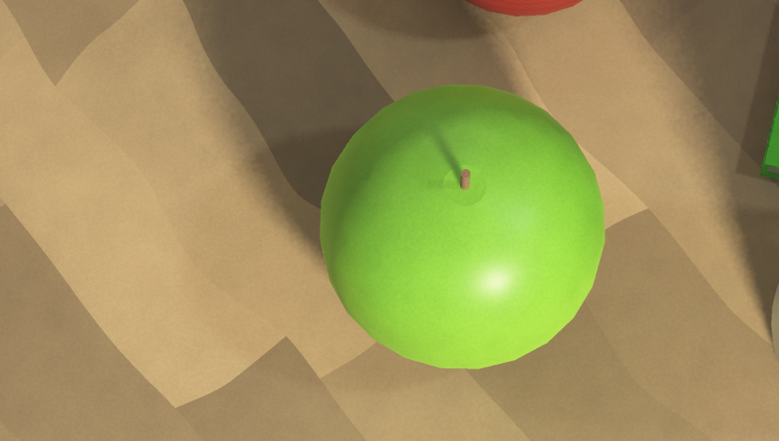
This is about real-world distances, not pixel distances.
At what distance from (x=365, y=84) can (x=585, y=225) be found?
108mm

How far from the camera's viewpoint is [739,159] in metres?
0.66

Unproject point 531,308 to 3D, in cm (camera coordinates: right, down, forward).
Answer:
(3.9, 2.4, 58.8)

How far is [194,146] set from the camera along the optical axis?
2.183 ft

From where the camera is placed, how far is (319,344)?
25.43 inches

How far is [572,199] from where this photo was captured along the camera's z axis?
0.59 metres

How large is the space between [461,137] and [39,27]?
0.16 m

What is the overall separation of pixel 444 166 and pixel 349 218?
0.101 feet

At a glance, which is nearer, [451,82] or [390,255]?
[390,255]

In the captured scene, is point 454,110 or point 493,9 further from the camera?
point 493,9

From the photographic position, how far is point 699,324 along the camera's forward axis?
0.65m

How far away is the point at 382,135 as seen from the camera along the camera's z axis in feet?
1.95

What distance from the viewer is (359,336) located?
0.65m

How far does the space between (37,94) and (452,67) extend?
0.13 m

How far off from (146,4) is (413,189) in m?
0.14

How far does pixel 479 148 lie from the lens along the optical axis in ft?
1.92

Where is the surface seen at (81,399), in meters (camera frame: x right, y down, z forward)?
(-0.092, 0.053, 0.642)

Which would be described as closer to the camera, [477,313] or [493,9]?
[477,313]

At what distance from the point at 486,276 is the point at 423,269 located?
0.057 ft

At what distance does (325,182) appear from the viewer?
2.170 feet

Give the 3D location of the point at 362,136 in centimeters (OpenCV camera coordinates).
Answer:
(-0.8, -2.4, 60.3)
